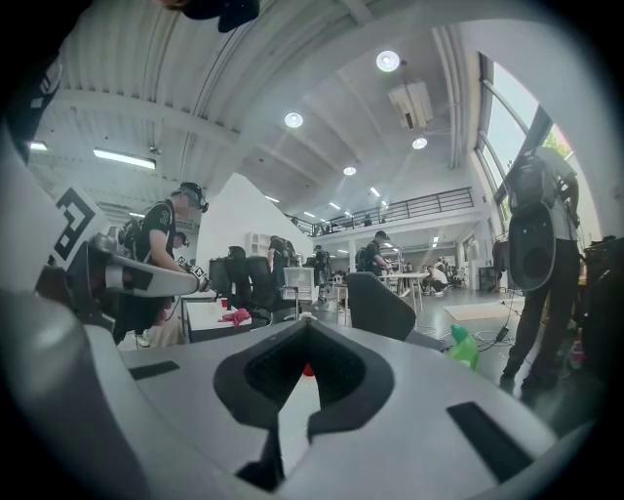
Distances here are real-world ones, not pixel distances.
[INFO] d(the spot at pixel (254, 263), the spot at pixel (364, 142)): 5.97 metres
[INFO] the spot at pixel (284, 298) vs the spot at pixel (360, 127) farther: The spot at pixel (360, 127)
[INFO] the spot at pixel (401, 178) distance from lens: 5.08 metres
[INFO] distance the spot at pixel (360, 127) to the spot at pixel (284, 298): 5.80 metres
